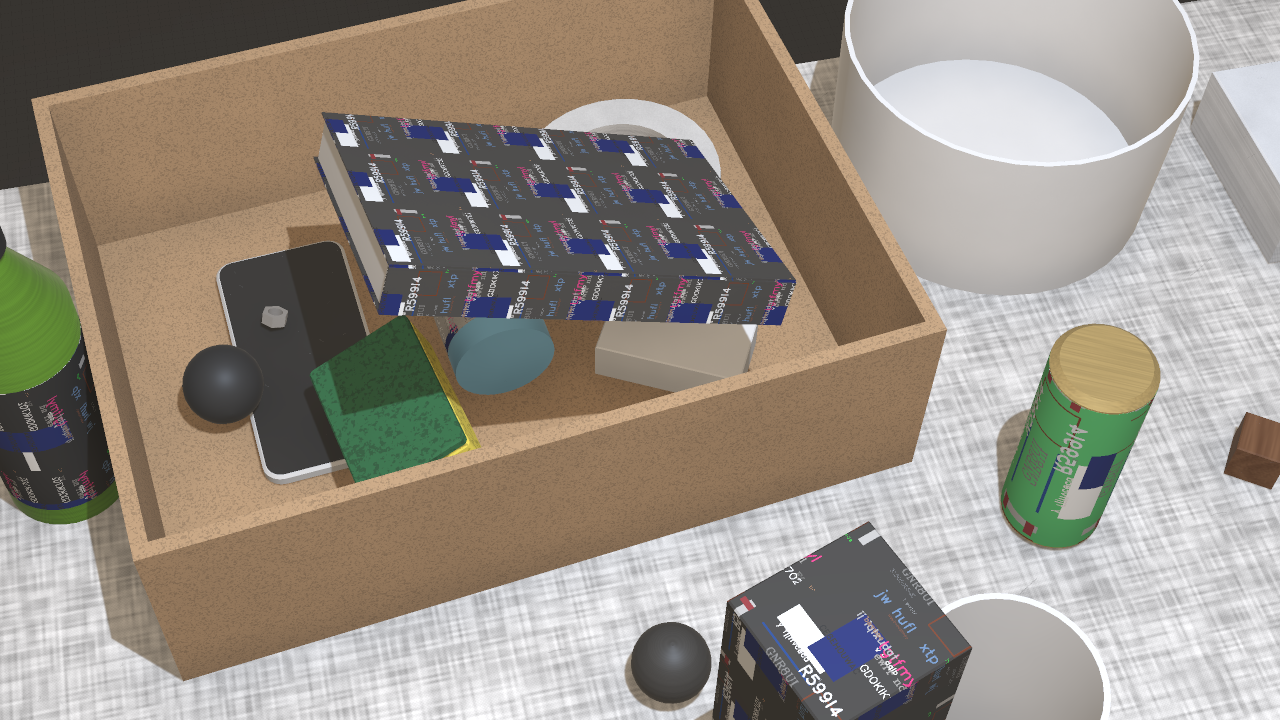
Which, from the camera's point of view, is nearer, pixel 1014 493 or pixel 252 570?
pixel 252 570

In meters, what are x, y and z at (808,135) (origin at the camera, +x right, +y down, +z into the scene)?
(0.092, -0.122, 0.972)

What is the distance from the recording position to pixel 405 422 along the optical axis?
35.87 inches

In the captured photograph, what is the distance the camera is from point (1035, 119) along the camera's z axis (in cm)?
112.5

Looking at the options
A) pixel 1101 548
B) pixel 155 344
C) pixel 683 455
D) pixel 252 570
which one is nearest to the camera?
pixel 252 570

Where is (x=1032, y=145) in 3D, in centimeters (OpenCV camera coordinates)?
(24.4, -13.4, 111.2)

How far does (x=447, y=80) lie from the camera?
1042 mm

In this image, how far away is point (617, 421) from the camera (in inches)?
33.17

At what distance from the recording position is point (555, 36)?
104.5 cm

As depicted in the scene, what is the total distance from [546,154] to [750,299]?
0.135 metres

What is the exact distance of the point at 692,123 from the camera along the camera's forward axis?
1.004 metres

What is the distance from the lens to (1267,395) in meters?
1.008

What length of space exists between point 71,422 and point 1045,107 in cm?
62.3

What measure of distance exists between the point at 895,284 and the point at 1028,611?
188 millimetres

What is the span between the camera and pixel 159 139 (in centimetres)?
100.1

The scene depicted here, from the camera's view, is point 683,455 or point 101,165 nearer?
point 683,455

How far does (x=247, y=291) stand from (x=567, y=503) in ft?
0.847
